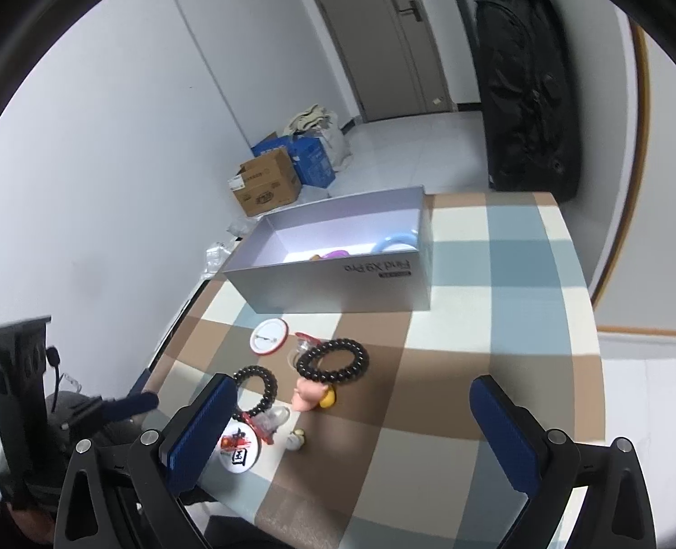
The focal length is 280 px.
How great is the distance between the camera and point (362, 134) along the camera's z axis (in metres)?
2.10

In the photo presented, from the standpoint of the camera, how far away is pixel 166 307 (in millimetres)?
983

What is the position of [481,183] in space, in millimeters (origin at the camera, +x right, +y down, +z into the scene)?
(622, -416, 1070)

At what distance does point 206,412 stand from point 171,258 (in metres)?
1.14

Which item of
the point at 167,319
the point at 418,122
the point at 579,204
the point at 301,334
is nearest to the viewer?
the point at 301,334

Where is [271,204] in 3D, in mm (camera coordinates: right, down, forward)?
(-303, -320, 1216)

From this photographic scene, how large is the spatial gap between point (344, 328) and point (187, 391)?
18.0 centimetres

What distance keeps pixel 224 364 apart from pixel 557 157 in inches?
21.13

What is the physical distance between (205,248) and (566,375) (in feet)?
4.19

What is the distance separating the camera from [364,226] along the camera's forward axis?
29.0cm

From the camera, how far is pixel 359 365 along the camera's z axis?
18.8cm

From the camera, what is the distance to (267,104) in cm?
141.3

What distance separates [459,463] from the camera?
0.12m

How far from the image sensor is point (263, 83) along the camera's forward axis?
135.0cm

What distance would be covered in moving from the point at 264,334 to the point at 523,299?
0.23 metres

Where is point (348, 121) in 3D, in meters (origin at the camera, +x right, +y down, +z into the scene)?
(0.075, -1.432, 2.318)

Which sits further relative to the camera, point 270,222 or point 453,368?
point 270,222

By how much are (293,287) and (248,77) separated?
1597mm

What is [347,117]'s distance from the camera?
2299 millimetres

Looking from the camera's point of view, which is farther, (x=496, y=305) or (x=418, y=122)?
(x=418, y=122)

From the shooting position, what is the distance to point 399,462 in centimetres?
13.9

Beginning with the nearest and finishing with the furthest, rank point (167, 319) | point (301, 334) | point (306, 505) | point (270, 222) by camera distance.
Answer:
point (306, 505) → point (301, 334) → point (270, 222) → point (167, 319)

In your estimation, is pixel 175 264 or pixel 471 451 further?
pixel 175 264
